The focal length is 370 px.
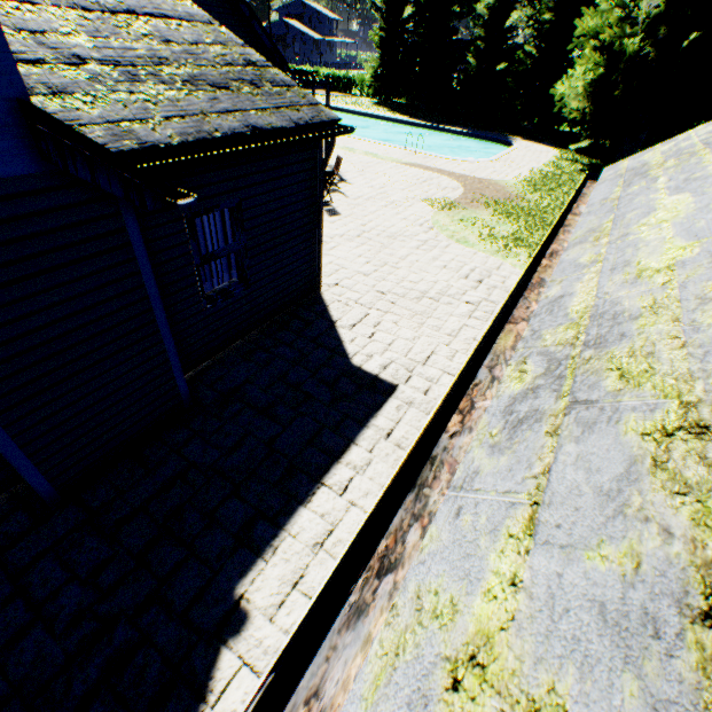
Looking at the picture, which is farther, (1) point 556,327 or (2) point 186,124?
(2) point 186,124

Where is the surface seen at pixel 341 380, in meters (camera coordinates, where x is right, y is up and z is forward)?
(-0.26, -0.42, 6.46)

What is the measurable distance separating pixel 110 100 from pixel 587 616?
18.2 feet

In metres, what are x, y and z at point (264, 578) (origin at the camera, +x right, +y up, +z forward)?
(-1.00, -2.43, 4.05)

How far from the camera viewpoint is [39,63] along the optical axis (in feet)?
11.8

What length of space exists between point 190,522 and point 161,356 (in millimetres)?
2138

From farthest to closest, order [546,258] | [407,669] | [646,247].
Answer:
[546,258], [646,247], [407,669]

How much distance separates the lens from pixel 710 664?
59 centimetres

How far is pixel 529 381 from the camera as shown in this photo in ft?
4.95

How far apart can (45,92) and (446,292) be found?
7696mm

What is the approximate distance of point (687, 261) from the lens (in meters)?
1.74

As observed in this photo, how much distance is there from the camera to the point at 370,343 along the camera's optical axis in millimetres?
7312

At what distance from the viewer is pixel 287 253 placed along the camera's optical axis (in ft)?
23.6

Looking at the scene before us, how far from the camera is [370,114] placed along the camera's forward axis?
30935mm

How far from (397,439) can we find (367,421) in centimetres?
55

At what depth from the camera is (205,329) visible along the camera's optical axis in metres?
6.20

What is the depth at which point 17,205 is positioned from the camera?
3040 millimetres

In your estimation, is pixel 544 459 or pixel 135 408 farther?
pixel 135 408

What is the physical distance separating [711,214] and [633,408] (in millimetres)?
1795

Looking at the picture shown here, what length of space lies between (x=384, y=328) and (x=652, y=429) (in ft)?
22.2

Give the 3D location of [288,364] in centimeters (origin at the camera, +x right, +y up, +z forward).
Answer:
(-123, -14, 666)

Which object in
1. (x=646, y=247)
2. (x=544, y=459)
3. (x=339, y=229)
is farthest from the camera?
(x=339, y=229)
